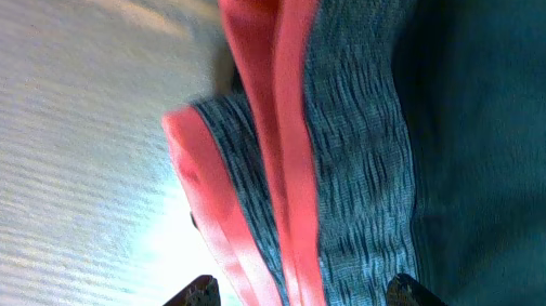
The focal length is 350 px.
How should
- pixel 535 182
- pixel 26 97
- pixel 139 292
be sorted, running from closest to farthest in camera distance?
pixel 535 182
pixel 26 97
pixel 139 292

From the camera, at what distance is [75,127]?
0.17m

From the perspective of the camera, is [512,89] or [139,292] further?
[139,292]

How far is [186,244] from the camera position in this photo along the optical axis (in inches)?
6.97

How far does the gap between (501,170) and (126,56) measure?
0.17 meters

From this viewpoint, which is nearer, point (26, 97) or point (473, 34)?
point (473, 34)

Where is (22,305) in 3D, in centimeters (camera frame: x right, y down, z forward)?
(-12.6, 7.7, 18.5)

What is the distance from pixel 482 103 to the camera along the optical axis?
14.2 centimetres

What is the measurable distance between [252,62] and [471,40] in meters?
0.09

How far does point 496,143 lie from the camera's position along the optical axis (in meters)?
0.14

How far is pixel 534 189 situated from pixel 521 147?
19 mm

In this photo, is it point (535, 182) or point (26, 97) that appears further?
point (26, 97)

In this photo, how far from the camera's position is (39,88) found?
0.16 metres

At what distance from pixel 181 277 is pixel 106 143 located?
0.07 meters

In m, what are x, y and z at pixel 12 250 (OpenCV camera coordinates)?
(-0.125, 0.047, 0.178)

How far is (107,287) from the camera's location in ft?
0.60

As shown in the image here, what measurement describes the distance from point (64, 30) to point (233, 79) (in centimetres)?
7.2

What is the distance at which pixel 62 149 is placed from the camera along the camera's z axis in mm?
167

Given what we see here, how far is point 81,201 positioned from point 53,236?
0.077 ft

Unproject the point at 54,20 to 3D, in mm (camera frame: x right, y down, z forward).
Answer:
(-89, -55, 155)

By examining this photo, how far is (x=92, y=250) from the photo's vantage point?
0.583 ft

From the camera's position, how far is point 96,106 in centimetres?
16.3

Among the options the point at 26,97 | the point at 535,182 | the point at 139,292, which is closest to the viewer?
the point at 535,182
